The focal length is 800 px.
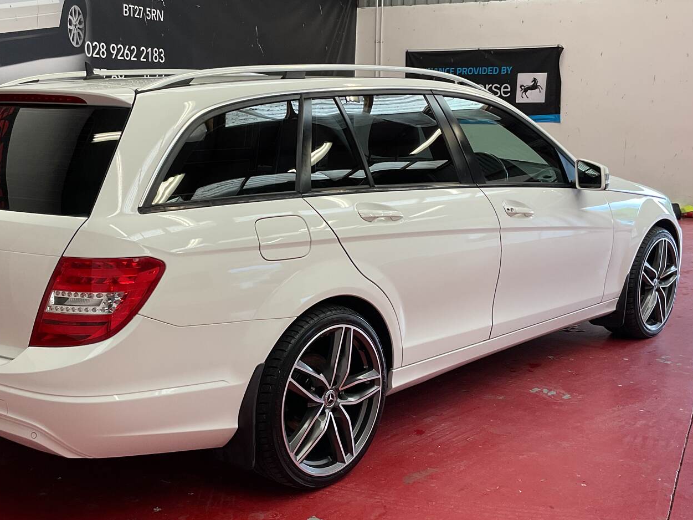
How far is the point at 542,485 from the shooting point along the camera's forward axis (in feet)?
9.72

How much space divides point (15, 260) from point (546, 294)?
2.49m

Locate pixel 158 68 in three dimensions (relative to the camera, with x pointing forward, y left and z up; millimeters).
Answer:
(8016, 1919, 1957)

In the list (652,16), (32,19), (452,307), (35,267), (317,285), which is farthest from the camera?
(652,16)

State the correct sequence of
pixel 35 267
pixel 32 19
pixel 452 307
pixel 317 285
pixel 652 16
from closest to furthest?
pixel 35 267 < pixel 317 285 < pixel 452 307 < pixel 32 19 < pixel 652 16

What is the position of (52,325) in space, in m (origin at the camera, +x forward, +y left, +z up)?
(2.20, 0.83, -0.19)

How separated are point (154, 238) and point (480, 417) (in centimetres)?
192

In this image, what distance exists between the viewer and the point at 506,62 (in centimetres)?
1138

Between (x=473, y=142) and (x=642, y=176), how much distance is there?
8358 millimetres

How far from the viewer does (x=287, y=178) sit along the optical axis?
273 cm

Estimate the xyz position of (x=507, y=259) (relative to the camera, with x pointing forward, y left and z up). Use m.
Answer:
(3.52, -0.70, 0.00)

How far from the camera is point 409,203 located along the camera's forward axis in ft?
10.1

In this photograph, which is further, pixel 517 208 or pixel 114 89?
pixel 517 208

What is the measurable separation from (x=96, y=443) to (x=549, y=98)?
10.1m

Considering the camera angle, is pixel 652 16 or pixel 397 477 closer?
pixel 397 477

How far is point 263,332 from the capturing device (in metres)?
2.52

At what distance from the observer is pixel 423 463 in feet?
10.2

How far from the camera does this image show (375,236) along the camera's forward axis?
9.52 ft

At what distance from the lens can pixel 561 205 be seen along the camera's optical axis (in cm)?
387

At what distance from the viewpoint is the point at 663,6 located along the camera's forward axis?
34.6 ft

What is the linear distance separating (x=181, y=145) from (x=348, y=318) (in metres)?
0.84

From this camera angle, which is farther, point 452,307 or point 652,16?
point 652,16

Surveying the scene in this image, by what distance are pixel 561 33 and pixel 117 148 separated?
984 cm
